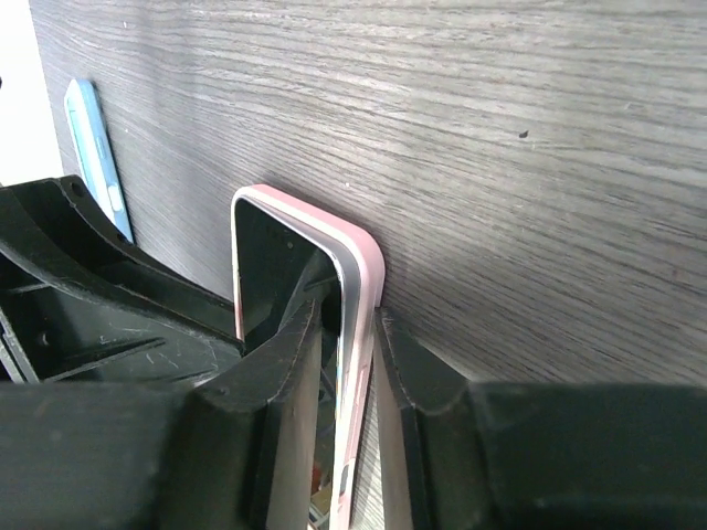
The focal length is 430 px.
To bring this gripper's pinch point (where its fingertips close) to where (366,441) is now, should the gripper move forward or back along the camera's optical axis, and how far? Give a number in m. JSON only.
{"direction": "forward", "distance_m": 0.029}

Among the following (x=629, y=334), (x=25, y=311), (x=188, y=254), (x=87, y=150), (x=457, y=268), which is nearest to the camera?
(x=629, y=334)

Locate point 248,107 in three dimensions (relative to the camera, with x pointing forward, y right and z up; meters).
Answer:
(0.185, -0.046, 0.067)

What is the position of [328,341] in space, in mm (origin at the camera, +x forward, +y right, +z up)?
(152, -9, -27)

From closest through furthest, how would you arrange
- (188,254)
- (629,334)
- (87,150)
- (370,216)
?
(629,334) < (370,216) < (188,254) < (87,150)

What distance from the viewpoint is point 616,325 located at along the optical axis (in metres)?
0.10

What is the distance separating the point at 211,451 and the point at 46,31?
52.9cm

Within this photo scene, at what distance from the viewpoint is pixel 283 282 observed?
0.541 feet

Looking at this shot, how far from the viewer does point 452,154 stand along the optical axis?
0.12m

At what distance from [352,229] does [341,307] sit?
0.088 ft

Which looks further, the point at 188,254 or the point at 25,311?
the point at 188,254

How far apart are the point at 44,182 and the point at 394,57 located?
17.0 centimetres

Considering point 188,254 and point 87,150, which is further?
point 87,150

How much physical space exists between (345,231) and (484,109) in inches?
2.28

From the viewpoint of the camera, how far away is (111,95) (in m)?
0.32

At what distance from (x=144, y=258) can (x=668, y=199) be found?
209 mm

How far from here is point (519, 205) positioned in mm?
106

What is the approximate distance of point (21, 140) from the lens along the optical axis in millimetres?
537

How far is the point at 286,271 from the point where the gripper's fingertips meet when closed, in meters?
0.03

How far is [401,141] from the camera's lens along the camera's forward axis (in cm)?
12.8

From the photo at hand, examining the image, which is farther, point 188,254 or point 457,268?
point 188,254

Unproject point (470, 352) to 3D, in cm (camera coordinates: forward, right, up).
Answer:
(12.8, 3.4, -2.6)

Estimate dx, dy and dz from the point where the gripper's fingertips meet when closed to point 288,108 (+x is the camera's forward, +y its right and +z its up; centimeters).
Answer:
(1.5, -2.2, 7.7)

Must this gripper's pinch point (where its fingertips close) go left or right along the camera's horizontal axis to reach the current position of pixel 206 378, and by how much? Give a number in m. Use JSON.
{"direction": "left", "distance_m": 0.064}

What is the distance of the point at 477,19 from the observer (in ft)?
0.34

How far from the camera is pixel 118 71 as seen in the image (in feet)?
0.96
